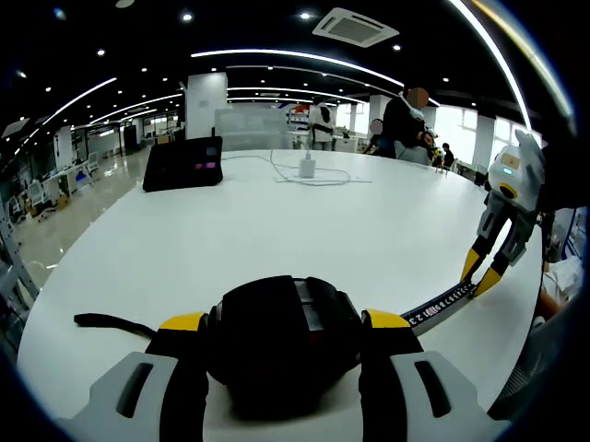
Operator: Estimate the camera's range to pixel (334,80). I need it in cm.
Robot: About 454.0 cm
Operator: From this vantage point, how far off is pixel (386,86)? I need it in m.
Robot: About 3.876 m
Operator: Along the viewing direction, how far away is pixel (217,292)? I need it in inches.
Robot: About 7.2 in
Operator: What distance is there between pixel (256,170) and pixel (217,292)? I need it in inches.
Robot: About 19.8 in
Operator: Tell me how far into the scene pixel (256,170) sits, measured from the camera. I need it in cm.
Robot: About 62.1 cm
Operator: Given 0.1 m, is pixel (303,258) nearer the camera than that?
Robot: No
